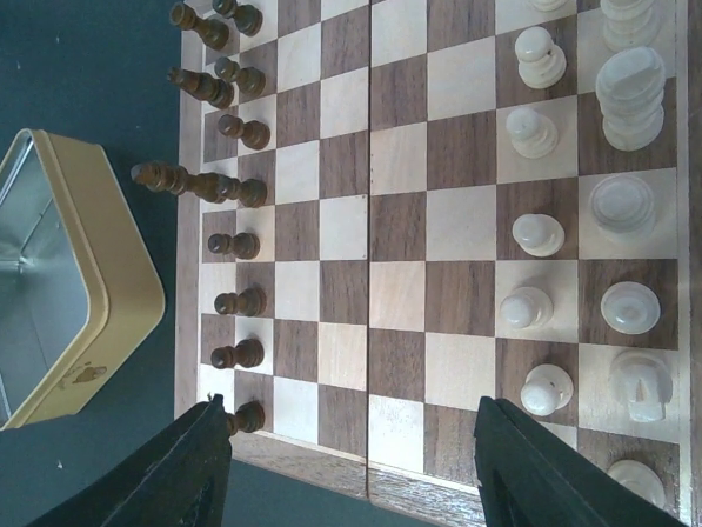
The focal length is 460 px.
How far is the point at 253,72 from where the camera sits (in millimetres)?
249

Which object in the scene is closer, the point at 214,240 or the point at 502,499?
the point at 502,499

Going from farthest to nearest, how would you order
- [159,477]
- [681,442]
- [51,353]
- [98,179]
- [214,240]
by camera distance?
1. [51,353]
2. [98,179]
3. [214,240]
4. [681,442]
5. [159,477]

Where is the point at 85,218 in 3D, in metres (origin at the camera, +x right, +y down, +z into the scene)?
(-0.186, -0.032, 0.315)

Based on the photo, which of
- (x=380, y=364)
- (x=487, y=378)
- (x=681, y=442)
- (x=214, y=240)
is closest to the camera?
(x=681, y=442)

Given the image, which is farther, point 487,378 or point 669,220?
point 487,378

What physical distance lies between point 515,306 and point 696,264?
0.059 meters

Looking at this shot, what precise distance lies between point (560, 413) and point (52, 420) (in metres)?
0.448

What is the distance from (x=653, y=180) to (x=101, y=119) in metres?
0.405

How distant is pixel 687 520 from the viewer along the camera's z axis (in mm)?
151

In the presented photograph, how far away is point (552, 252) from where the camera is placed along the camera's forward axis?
16.9 centimetres

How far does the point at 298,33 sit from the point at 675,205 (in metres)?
0.192

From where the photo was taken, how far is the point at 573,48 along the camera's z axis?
172 millimetres

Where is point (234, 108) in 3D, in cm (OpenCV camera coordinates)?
(-6.8, -9.0, 26.7)

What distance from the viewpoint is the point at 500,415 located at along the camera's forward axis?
0.082 meters

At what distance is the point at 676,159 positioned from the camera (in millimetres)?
155

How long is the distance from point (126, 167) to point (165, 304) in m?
0.122

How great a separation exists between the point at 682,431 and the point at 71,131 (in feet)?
1.600

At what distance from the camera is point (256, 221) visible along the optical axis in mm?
255

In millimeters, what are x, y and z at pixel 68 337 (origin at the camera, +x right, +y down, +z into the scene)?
(-249, 65, 396)

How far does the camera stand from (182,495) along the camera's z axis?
0.229 feet

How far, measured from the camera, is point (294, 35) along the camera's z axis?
244 mm

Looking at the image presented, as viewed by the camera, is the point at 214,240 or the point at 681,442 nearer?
the point at 681,442
